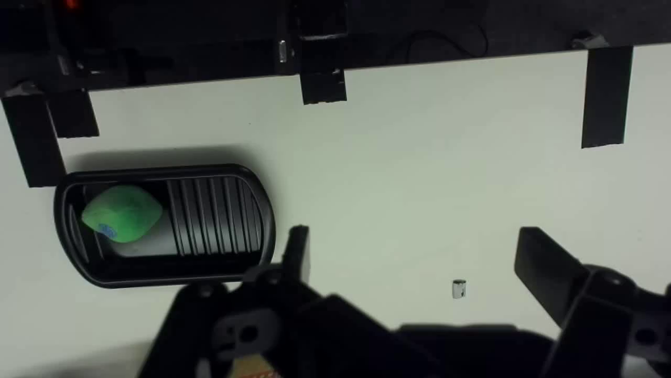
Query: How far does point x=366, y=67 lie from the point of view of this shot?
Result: Close to 43.2 centimeters.
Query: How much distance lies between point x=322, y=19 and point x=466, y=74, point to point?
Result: It comes to 17.4 centimeters.
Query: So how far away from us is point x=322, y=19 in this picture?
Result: 38.1 centimeters from the camera.
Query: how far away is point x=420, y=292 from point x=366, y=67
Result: Roughly 30.5 centimeters.
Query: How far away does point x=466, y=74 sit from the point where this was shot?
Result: Its depth is about 43.5 centimeters.
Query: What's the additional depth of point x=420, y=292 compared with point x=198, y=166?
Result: Approximately 9.1 centimeters.
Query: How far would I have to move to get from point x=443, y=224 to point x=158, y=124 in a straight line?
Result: approx 36.8 centimeters
